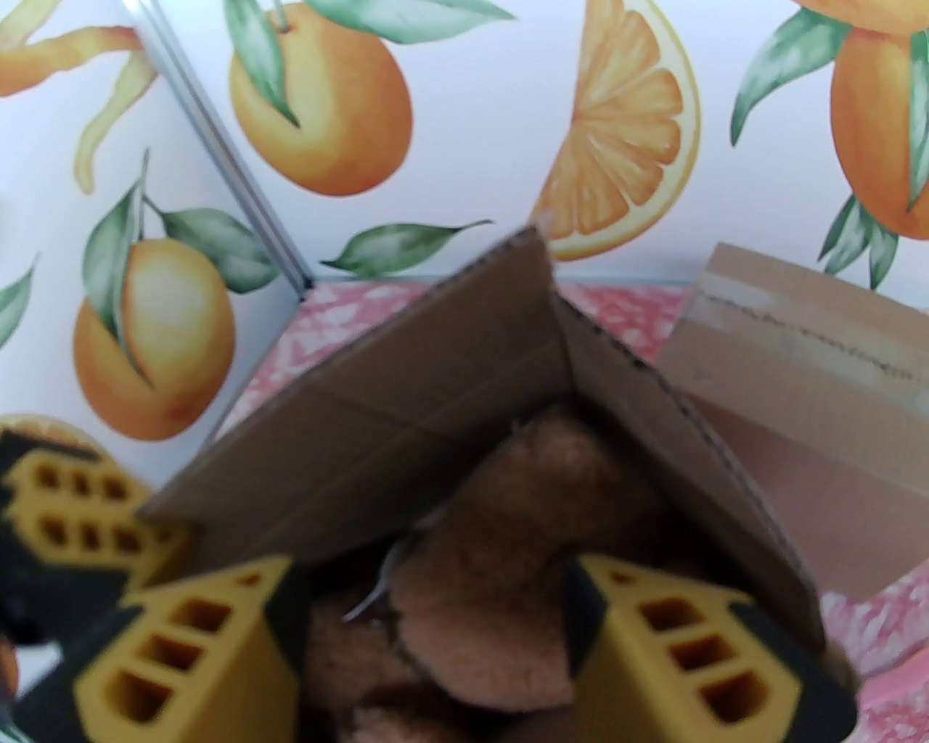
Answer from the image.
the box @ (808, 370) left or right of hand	Right.
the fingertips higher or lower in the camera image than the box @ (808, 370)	Lower.
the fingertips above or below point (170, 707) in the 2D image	Above.
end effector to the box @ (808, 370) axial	10.7 centimeters.
